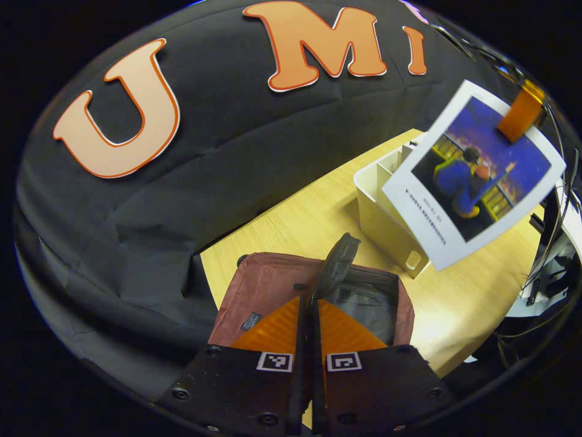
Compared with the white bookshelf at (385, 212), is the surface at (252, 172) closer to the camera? no
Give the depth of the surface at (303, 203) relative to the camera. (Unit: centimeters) 64.2 centimeters
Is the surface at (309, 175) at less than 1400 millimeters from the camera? yes
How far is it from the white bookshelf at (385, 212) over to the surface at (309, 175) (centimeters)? 33.3 centimeters
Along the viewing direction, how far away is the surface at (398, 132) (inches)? 26.7 inches
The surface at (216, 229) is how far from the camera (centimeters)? 58.4 centimeters
